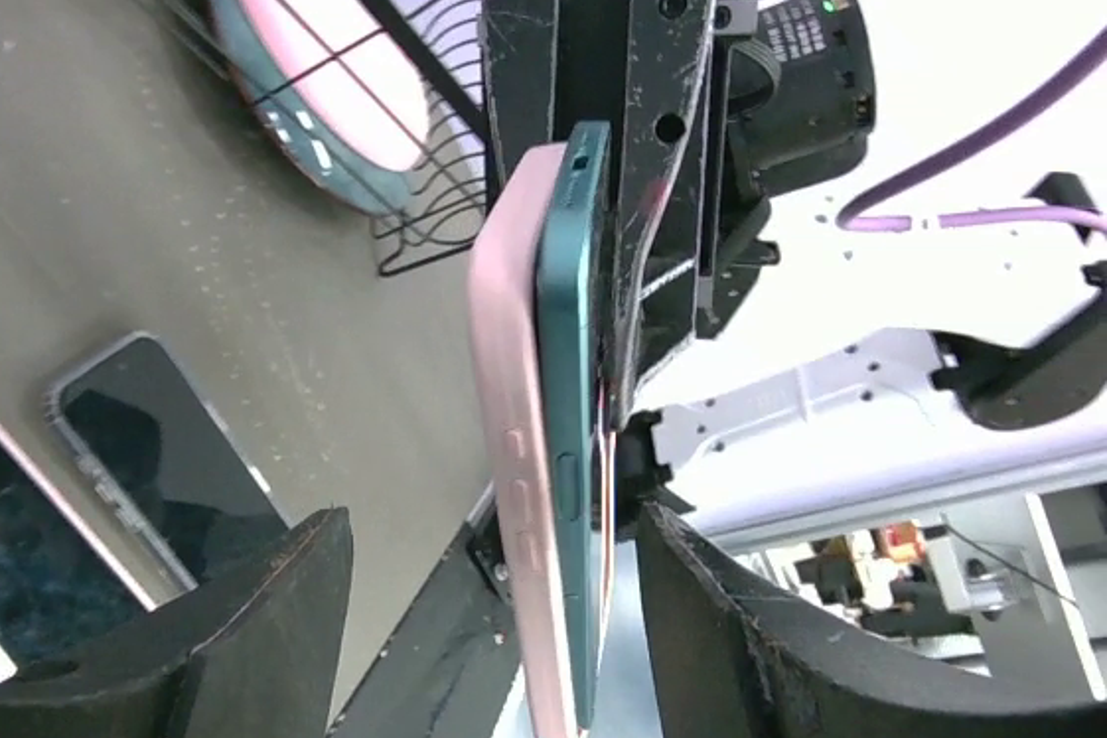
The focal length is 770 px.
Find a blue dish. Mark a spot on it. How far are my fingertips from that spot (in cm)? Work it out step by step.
Where the fingertips would meet: at (490, 525), depth ≈ 14.9 cm
Blue dish: at (371, 188), depth ≈ 51.5 cm
Ahead = object depth - fingertip depth = 51.5 - 14.9 = 36.6 cm
Right of the fingertips ≈ -7.7 cm
Down from the fingertips ≈ -17.8 cm
Straight-line distance = sqrt(ahead^2 + right^2 + down^2) = sqrt(36.6^2 + (-7.7)^2 + (-17.8)^2) = 41.4 cm
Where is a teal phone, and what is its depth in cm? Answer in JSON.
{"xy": [579, 206], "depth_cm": 13.2}
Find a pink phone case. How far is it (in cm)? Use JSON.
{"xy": [500, 281], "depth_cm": 12.9}
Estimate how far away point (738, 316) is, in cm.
39.2
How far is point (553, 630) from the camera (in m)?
0.175
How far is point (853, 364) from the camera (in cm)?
49.2
